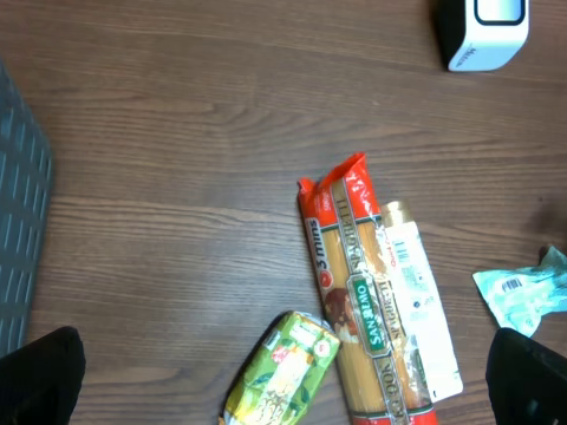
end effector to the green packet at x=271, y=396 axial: 170 millimetres
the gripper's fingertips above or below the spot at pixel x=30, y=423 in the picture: above
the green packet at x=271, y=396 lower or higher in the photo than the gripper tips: lower
